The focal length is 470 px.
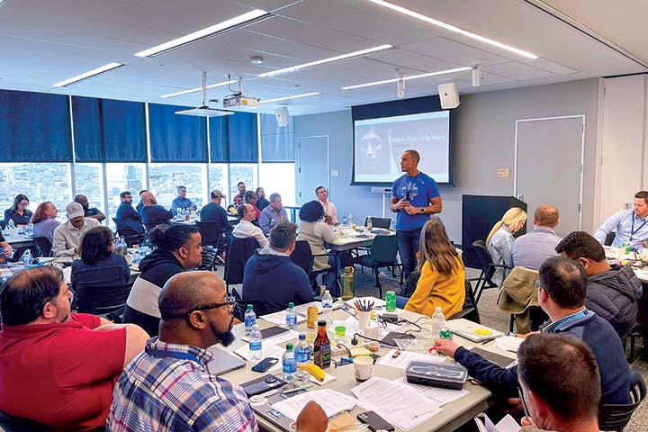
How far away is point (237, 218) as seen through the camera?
9.14 metres

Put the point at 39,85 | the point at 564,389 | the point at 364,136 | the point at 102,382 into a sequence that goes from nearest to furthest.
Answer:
1. the point at 564,389
2. the point at 102,382
3. the point at 39,85
4. the point at 364,136

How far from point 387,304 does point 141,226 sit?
5856 mm

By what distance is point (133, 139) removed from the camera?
9.63 metres

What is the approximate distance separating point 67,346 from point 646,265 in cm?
465

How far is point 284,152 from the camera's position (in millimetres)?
11977

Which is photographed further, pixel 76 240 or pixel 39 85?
pixel 39 85

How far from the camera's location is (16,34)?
437 cm

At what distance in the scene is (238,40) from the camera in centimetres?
462

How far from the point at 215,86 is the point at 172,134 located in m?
3.41

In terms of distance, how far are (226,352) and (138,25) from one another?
10.3 ft

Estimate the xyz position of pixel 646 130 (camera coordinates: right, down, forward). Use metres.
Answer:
(4.56, -1.20, 6.60)

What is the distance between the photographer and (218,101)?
8.73m

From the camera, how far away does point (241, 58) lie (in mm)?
5371

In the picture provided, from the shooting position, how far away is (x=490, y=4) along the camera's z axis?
3658mm

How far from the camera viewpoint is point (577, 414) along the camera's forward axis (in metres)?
1.34

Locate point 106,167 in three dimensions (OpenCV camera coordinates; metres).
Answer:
(-4.39, -0.97, 9.43)

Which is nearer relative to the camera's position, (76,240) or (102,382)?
(102,382)

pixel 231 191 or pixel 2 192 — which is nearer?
pixel 2 192

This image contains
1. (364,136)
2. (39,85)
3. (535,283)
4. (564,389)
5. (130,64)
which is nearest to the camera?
(564,389)

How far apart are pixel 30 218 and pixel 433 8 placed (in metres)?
7.19

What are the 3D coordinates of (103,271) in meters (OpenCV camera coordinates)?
(-1.80, 0.45, 3.79)

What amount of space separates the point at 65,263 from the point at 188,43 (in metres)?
2.58
